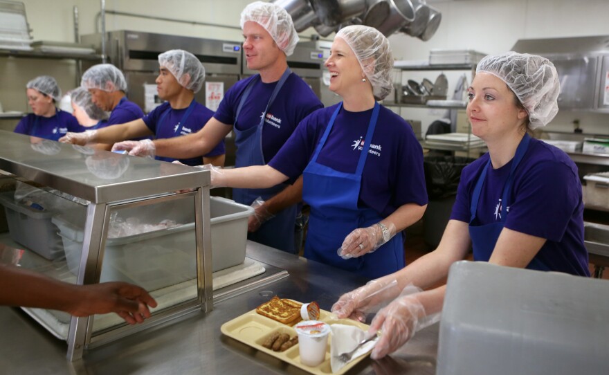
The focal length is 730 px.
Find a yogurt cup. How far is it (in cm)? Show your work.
Position in the image: (312, 341)
Edges: (312, 366), (313, 320)
Size in pixels = √((313 - 312)² + (366 - 320)²) = 46 px
Physical size ≈ 9.2 cm
Depth = focal length · physical size / size in pixels = 730 · 9.2 / 46 = 146.0 cm
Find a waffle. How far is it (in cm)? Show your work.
Position in the image: (281, 311)
Edges: (258, 306), (300, 314)
Size in pixels = √((300 - 258)² + (314 - 306)²) = 43 px
Physical size ≈ 9.7 cm
Depth = focal length · physical size / size in pixels = 730 · 9.7 / 43 = 164.7 cm
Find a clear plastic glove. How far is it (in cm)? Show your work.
Position in the image: (399, 322)
Edges: (370, 357), (421, 290)
Size in pixels = √((421 - 370)² + (357 - 290)²) = 84 px
Physical size ≈ 17.7 cm
Depth = focal length · physical size / size in pixels = 730 · 17.7 / 84 = 153.8 cm
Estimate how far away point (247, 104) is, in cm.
258.2
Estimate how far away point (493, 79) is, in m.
1.76
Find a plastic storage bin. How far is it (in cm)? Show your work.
Position in the image: (165, 246)
Edges: (66, 259), (246, 236)
Size in pixels = √((246 - 66)² + (259 - 236)²) = 181 px
Physical size ≈ 42.3 cm
Depth = focal length · physical size / size in pixels = 730 · 42.3 / 181 = 170.6 cm
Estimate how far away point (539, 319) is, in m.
1.11
